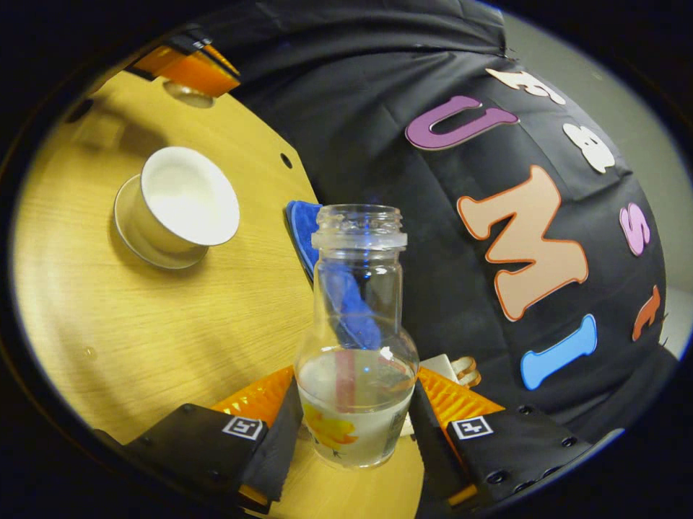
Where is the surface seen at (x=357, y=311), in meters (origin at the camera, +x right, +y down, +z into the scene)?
(0.005, 0.025, 0.094)

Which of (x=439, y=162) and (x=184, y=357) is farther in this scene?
(x=439, y=162)

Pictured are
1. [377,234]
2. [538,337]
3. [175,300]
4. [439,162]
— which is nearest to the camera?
[377,234]

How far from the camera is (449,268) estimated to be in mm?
519

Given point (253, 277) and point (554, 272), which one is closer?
point (253, 277)

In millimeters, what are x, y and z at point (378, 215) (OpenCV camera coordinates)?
(13, -20, 90)

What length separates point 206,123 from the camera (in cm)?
28.0

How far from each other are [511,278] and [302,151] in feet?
2.54

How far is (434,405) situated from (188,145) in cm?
40.6

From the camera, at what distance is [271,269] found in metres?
0.32

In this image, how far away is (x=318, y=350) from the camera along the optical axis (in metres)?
0.10

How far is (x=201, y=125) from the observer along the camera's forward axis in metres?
0.27

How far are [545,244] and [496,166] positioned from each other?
27.2 cm

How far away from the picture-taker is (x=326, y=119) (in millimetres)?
690

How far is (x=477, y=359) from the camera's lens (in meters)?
0.47

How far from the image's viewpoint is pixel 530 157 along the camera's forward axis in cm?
44.7

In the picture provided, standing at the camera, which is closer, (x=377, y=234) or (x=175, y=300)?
(x=377, y=234)

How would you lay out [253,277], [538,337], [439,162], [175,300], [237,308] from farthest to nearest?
[439,162], [538,337], [253,277], [237,308], [175,300]

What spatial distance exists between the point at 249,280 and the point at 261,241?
0.09 metres

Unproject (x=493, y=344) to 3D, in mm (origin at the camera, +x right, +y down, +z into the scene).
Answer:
(363, 240, 454)

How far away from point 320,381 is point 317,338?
2.3 cm

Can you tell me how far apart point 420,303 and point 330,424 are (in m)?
0.49

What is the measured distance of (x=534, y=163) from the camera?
1.450 feet
